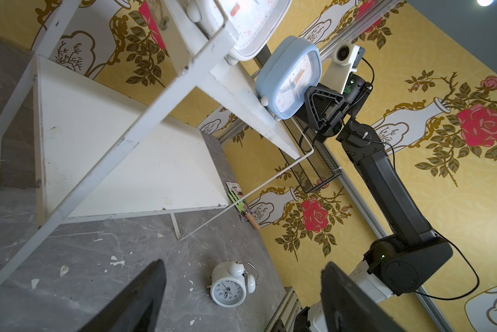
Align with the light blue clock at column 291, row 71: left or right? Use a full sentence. Relative to my fingers, the light blue clock at column 291, row 71 is on my right.
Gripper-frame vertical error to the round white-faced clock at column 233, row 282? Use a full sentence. For the arm to point straight at the round white-faced clock at column 233, row 282, its up/down shift in the gripper's own frame is 32.4 centimetres down.
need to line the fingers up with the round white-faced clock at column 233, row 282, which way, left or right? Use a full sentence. For alignment with the round white-faced clock at column 233, row 282, the direction of travel is left.
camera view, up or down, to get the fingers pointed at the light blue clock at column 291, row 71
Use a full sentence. Per the wrist feed, pointing the jaws at the light blue clock at column 291, row 71 needs a move up.
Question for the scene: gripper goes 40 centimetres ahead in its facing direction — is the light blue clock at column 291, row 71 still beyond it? no
